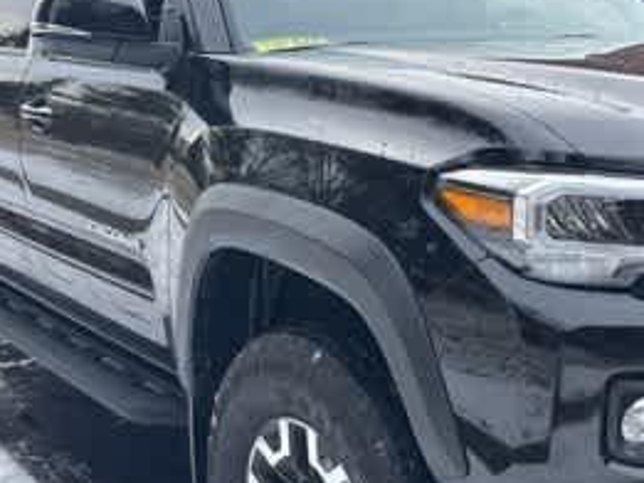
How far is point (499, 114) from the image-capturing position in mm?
2321

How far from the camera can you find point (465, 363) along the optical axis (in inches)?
89.8

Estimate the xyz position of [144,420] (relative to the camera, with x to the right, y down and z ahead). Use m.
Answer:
(-0.50, 0.51, 3.57)

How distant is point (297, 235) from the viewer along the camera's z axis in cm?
267

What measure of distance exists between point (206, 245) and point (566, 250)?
1.08 metres

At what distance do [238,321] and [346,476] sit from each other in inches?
28.0

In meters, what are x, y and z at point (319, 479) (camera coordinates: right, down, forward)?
(-0.01, 0.53, 2.73)

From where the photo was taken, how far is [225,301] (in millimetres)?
3161

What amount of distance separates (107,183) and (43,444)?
1515 mm

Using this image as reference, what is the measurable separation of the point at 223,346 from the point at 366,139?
90 centimetres

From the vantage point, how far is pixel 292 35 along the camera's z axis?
3327mm

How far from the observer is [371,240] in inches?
97.4

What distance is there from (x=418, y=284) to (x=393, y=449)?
0.35 meters

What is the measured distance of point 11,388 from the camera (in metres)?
5.53

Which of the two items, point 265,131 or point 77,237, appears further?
point 77,237

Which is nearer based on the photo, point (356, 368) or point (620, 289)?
point (620, 289)

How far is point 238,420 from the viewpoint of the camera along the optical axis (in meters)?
2.92

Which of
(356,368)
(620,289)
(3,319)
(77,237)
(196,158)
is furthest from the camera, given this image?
(3,319)

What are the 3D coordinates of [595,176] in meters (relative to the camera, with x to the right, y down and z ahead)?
(0.49, -0.12, 2.19)

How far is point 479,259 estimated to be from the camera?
2.25m

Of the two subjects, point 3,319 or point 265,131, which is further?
point 3,319

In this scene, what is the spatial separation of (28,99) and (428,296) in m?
2.30

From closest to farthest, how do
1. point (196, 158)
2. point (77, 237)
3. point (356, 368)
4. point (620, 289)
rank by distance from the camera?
point (620, 289) < point (356, 368) < point (196, 158) < point (77, 237)
